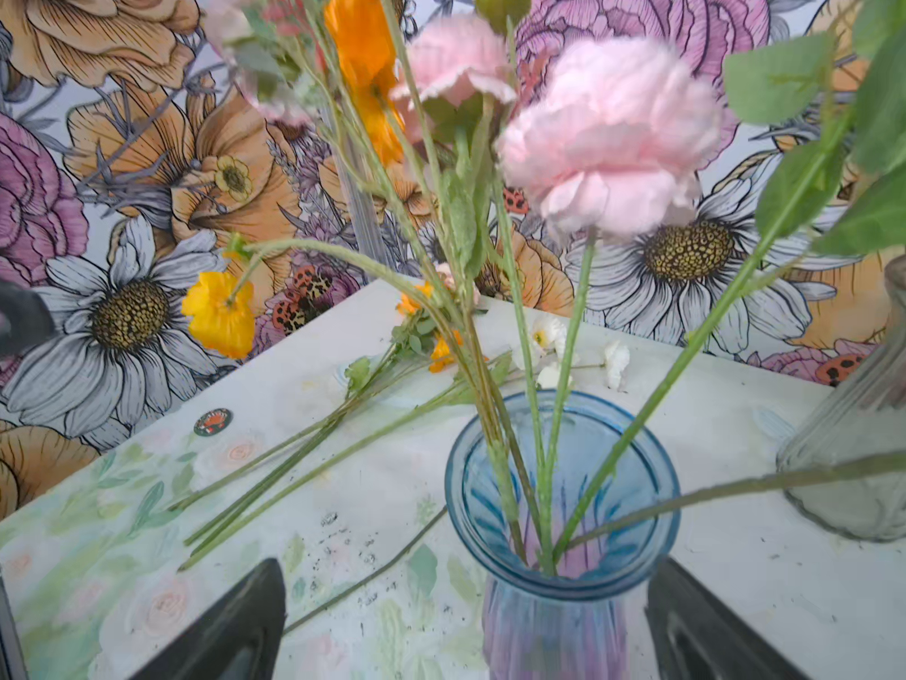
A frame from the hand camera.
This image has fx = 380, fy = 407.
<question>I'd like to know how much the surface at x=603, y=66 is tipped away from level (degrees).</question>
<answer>40</answer>
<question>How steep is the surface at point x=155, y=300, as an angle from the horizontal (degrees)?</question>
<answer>89</answer>
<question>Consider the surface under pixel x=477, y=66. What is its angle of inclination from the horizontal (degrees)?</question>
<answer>43</answer>
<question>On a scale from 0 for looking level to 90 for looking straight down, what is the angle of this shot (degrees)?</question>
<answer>35</answer>
